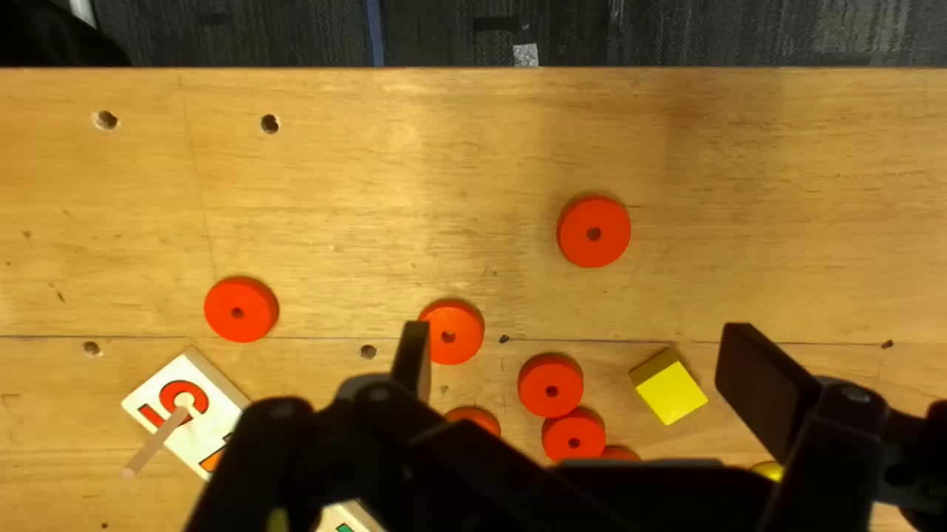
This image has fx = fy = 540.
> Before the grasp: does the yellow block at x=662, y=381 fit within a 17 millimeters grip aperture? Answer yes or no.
no
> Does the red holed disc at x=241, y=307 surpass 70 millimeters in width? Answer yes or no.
no
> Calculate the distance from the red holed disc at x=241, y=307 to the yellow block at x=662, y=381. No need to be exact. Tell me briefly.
approx 228 millimeters
